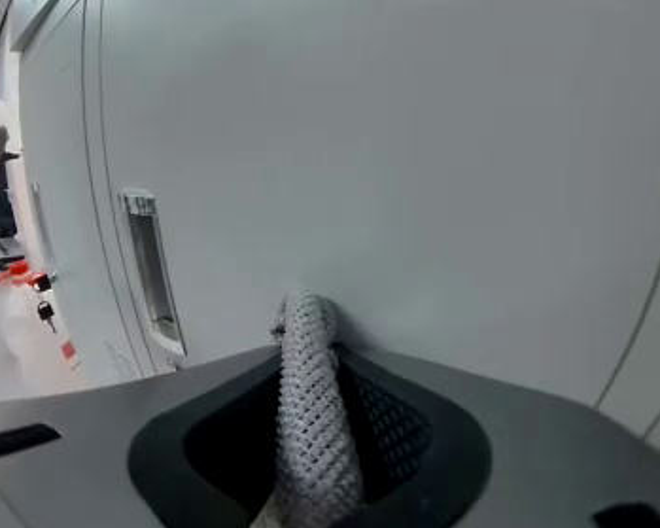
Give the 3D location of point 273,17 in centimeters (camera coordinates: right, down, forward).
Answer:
(-1.9, -7.8, 7.0)

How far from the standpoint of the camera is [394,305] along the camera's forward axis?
0.095 meters

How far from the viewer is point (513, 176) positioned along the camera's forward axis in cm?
6.4

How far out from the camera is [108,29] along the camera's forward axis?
10.4 centimetres

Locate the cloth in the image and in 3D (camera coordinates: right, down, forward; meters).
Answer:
(314, 441), at (-0.004, 0.044, 0.067)

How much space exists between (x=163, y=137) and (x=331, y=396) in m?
0.126

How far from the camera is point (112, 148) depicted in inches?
5.33

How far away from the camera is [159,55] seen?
0.311 feet

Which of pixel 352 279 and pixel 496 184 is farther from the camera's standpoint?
pixel 352 279

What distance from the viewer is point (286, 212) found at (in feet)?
0.321

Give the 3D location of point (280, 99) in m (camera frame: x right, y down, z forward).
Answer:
(-0.016, -0.053, 0.081)

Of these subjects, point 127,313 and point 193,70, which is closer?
point 193,70

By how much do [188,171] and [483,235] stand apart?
0.382 feet

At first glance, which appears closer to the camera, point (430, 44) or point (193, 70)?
point (430, 44)

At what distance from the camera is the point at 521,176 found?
0.063 meters

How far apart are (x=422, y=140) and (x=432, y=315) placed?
2.12 inches

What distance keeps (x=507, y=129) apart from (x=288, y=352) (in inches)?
3.54

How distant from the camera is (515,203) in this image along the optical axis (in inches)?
2.60
